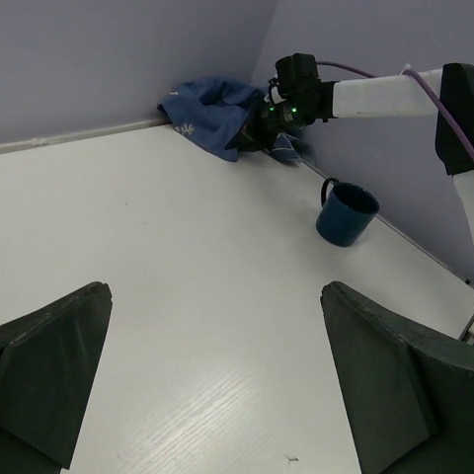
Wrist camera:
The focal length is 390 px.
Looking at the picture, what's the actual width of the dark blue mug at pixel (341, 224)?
Approx. 8.3 cm.
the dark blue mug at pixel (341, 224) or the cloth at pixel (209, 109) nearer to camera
The dark blue mug.
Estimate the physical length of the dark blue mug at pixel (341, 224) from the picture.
Approx. 11.9 cm.
